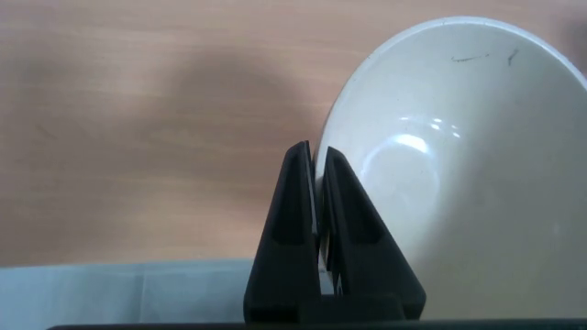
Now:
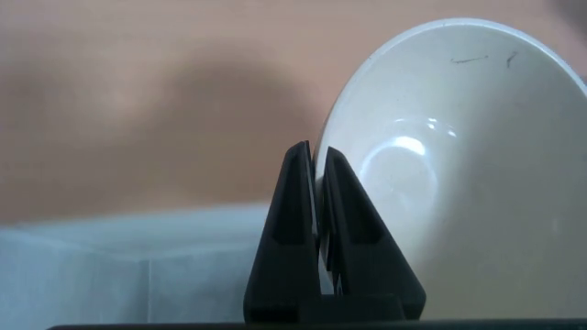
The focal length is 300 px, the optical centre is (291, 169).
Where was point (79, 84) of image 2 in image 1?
[87, 127]
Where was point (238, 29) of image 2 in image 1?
[250, 74]
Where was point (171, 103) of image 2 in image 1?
[178, 149]
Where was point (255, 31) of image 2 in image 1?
[266, 77]
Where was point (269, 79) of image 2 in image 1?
[277, 127]
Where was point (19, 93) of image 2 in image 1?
[27, 133]
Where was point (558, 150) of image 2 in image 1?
[572, 268]
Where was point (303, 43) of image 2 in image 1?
[313, 91]
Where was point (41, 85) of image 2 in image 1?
[49, 126]
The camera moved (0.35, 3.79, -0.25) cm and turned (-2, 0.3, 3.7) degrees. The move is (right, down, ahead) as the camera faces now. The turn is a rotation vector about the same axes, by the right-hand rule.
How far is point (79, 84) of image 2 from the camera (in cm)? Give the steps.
In image 1: (87, 127)
Lens distortion: small
Corrected for the turn = (87, 127) rotated by (2, -0.3, -3.7) degrees = (81, 130)
Disparity in y = 130 - 84 = 46 px
Pixels from centre = 130 - 169 = -39 px
Depth = (focal length · move down - pixels from centre · move ahead) / disparity = (300 · 3.79 - (-39) · (-0.25)) / 46 = (1137 - 9.75) / 46 = 1127.25 / 46 = 24.5 cm
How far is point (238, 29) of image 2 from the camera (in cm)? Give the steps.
In image 1: (250, 74)
Lens distortion: small
Corrected for the turn = (250, 74) rotated by (2, -0.3, -3.7) degrees = (241, 65)
Disparity in y = 65 - 29 = 36 px
Pixels from centre = 65 - 169 = -104 px
Depth = (focal length · move down - pixels from centre · move ahead) / disparity = (300 · 3.79 - (-104) · (-0.25)) / 36 = (1137 - 26) / 36 = 1111 / 36 = 30.9 cm
